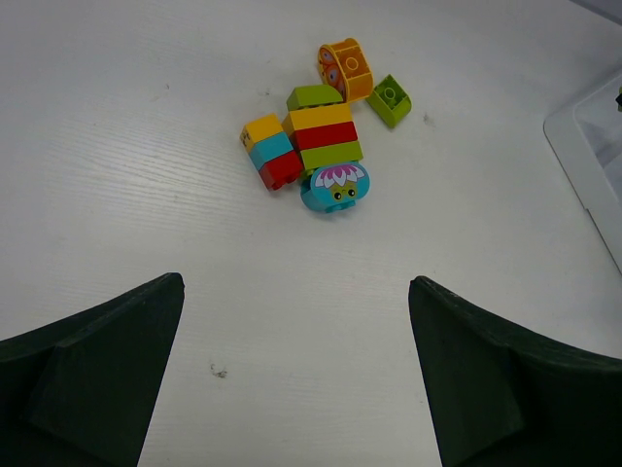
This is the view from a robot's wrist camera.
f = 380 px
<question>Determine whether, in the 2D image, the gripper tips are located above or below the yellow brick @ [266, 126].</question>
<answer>below</answer>
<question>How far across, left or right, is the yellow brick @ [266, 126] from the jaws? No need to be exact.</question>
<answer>32 millimeters left</answer>
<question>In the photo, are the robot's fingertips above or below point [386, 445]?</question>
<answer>above</answer>
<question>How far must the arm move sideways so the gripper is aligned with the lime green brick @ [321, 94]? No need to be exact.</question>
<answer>18 millimeters right</answer>
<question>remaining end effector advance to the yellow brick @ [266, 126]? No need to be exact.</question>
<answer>213 millimeters</answer>
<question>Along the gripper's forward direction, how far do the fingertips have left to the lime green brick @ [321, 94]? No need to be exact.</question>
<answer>255 millimeters</answer>
